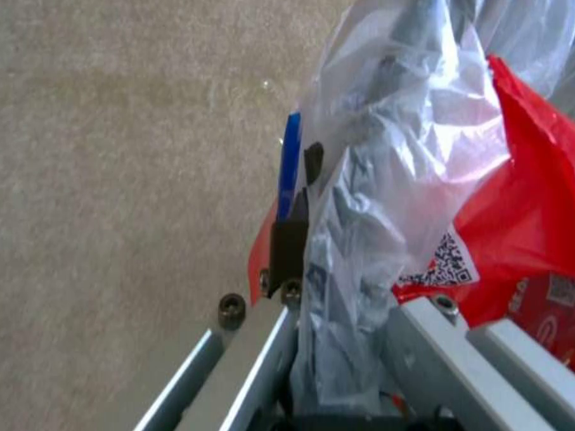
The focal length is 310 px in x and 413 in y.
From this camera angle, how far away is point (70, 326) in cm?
33.2

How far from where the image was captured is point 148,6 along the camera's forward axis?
46.6 cm

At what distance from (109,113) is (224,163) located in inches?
6.21

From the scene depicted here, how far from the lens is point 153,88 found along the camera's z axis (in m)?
0.441

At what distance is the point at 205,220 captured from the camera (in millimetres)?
424

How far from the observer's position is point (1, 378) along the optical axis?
0.300 metres

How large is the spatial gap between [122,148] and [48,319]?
6.76 inches

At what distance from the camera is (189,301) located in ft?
1.278

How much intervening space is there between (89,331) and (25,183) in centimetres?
14.7

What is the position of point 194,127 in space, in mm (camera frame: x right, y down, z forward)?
(-136, -98, 454)

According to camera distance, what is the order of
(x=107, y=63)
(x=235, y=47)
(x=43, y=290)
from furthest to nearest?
1. (x=235, y=47)
2. (x=107, y=63)
3. (x=43, y=290)

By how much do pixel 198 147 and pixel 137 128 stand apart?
8.2 cm

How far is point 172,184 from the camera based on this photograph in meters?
0.418

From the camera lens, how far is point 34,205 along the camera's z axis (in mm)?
346

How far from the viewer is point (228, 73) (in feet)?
1.647

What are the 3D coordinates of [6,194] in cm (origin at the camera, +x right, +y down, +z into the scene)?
(-31.1, -1.7, 33.8)

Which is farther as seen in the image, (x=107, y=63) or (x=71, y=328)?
(x=107, y=63)

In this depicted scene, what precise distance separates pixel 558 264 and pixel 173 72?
47.1cm

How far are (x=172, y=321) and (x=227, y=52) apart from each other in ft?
1.089

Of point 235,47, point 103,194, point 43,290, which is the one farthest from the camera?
point 235,47

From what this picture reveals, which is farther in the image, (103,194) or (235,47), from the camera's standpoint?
(235,47)

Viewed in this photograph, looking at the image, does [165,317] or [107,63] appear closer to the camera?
[165,317]

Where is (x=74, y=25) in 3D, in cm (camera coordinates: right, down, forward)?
(-28.7, -19.2, 41.1)
